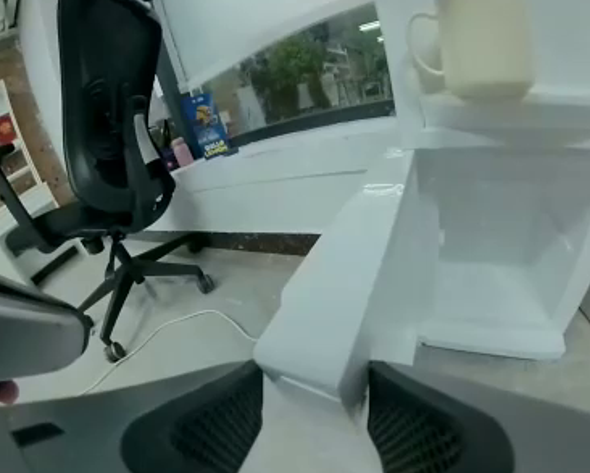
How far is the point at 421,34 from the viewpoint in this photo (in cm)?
17.1

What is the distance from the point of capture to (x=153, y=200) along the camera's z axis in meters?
0.727

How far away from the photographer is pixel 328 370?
0.083 metres

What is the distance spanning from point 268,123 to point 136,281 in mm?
909

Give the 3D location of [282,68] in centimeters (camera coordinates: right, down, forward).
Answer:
(-5.9, -69.4, 89.7)

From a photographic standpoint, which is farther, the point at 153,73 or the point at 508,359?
the point at 153,73

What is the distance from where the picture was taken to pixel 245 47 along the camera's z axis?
0.893 m

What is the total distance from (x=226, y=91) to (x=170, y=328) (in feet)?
3.539

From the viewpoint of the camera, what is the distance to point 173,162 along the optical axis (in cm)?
122.7

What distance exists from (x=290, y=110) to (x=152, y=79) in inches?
22.39

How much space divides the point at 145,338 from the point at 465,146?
991 millimetres

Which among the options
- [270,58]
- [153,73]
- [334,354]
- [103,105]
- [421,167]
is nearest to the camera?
[334,354]

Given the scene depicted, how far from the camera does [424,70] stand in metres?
0.191

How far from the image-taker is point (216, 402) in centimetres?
6.4

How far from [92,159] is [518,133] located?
2.874 feet

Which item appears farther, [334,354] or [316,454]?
[316,454]

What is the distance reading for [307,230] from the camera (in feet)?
2.617

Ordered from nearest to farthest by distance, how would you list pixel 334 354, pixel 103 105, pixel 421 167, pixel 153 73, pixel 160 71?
pixel 334 354 < pixel 421 167 < pixel 103 105 < pixel 153 73 < pixel 160 71

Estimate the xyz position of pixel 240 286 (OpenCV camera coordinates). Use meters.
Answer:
(-0.190, 0.174, 0.834)

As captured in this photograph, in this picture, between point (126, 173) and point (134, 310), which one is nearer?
point (126, 173)

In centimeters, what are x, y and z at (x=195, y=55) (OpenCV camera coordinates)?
(-50.9, -90.2, 102.8)

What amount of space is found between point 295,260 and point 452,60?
2.471ft

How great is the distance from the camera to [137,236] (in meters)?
1.715
